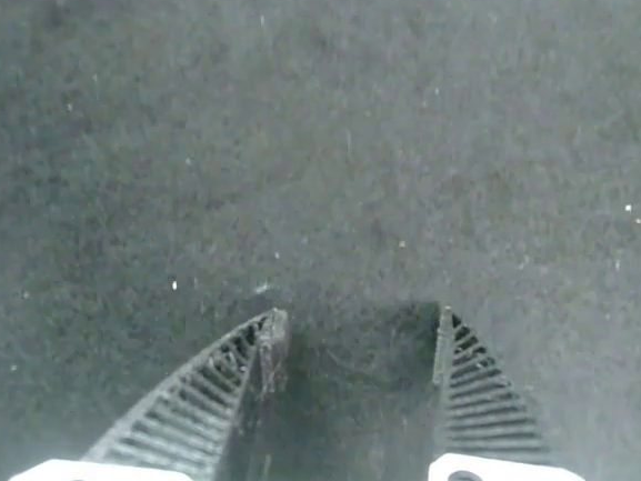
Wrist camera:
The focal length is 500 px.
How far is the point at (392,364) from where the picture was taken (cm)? The camera is 12.9 cm from the point at (392,364).
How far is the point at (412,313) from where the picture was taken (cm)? The camera is 13.0 cm from the point at (412,313).
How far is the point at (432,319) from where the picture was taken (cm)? The camera is 13.0 cm from the point at (432,319).
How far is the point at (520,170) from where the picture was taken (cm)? The camera is 13.3 cm from the point at (520,170).
